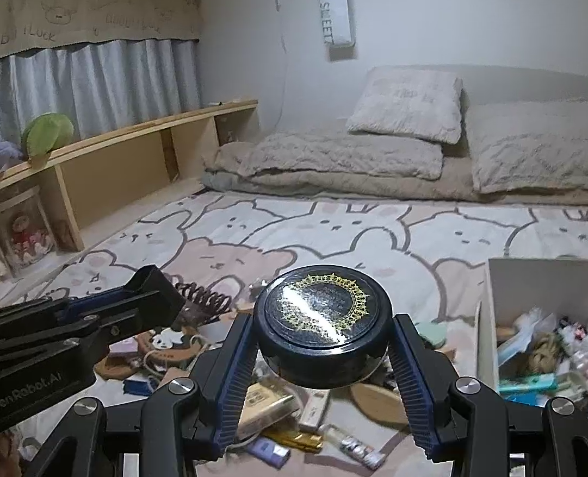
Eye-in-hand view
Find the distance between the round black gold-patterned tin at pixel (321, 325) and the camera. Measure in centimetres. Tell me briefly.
The round black gold-patterned tin at pixel (321, 325) sits about 10.3 cm away.
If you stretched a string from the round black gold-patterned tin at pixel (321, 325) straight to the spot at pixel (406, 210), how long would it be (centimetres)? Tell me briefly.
approx 80.4 cm
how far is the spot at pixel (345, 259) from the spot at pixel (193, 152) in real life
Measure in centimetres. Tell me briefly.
Straight line: 95.3 cm.
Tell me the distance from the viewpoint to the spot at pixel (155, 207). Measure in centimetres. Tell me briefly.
That's 105.7 cm.
